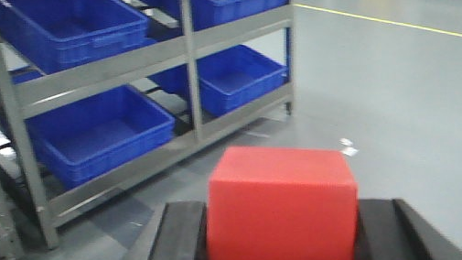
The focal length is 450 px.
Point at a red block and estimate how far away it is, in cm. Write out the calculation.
Pixel: (282, 206)
Opposite edges: (208, 230), (354, 236)
Size in pixels = √((354 − 208)² + (236 − 230)²) = 146 px
Physical size ≈ 3.2 cm
Distance from the camera = focal length × physical size ÷ size in pixels = 450 × 3.2 ÷ 146 = 9.9 cm
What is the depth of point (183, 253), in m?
0.09
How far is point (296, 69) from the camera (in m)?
2.98
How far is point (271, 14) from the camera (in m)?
2.03
